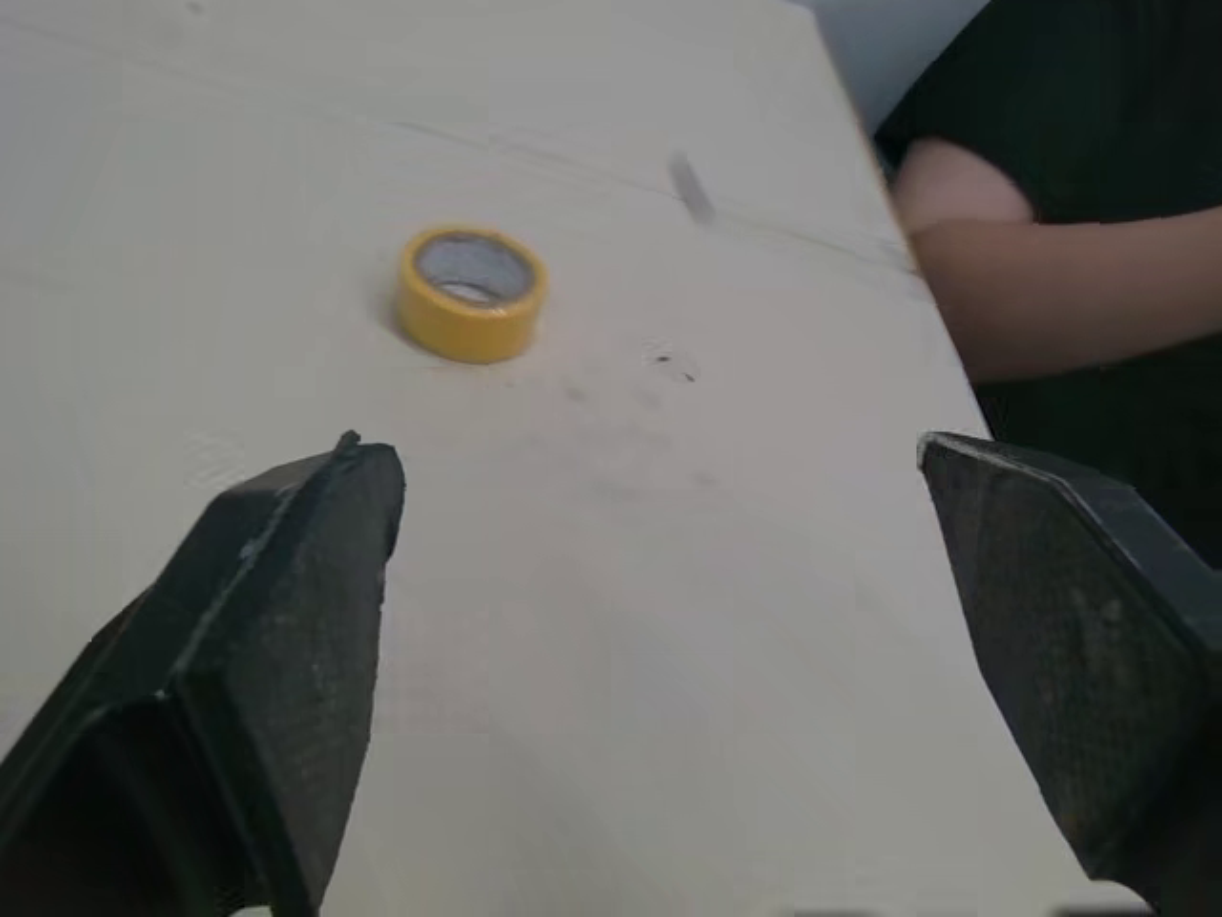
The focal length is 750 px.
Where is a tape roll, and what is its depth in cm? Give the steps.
Position in the image: (472, 285)
Edge pixels: (399, 280), (539, 308)
Size in the image = √((539 - 399)² + (308 - 280)²) = 143 px
Physical size ≈ 4.4 cm
Depth = focal length × physical size / size in the image = 750 × 4.4 / 143 = 23.1 cm
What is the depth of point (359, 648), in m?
0.081
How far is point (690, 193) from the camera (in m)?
0.367
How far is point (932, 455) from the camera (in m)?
0.098
